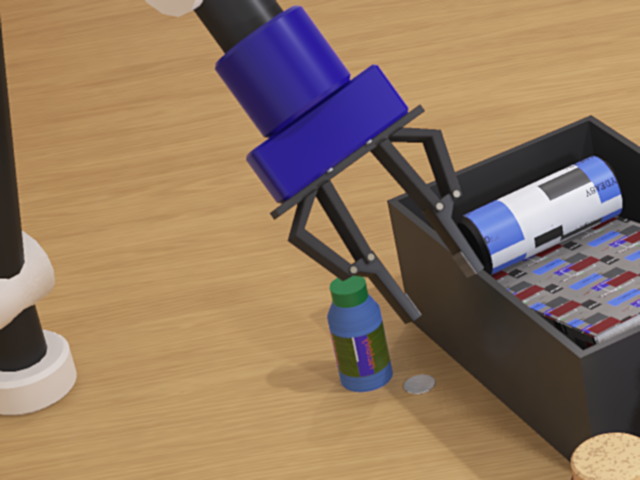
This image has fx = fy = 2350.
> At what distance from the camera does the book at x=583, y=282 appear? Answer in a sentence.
The book at x=583, y=282 sits about 6.1 feet away.
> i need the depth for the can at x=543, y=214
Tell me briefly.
6.2 feet.
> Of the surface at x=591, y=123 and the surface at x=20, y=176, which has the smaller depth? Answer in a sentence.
The surface at x=591, y=123 is nearer the lens.
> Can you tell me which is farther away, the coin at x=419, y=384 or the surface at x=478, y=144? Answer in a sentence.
It's the surface at x=478, y=144.
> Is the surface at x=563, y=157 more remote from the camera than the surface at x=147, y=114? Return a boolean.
false
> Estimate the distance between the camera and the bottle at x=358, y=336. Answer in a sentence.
I'd say 6.2 feet.
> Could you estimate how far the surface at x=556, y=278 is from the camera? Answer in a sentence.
I'd estimate 6.1 feet.
